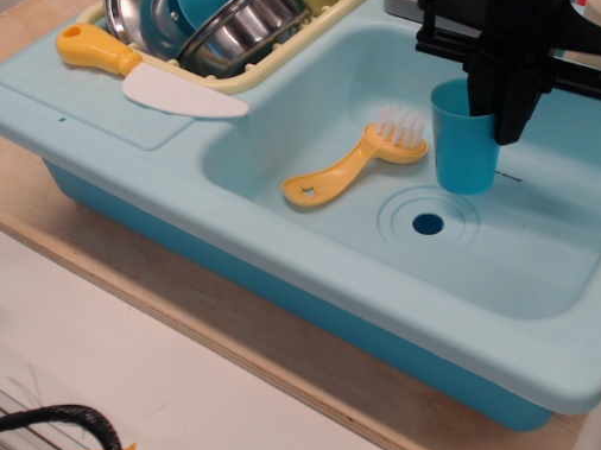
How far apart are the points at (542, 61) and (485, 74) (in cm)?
2.8
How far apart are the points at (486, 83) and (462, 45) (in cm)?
2.3
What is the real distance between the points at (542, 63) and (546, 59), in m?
0.003
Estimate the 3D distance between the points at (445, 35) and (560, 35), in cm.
5.9
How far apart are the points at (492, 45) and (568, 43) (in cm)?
3.8
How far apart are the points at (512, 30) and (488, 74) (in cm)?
2.6
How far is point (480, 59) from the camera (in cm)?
34.8
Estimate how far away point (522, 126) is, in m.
0.365
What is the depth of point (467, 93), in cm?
36.6
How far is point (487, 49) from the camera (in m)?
0.349
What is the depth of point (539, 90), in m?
0.345
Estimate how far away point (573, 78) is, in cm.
34.3
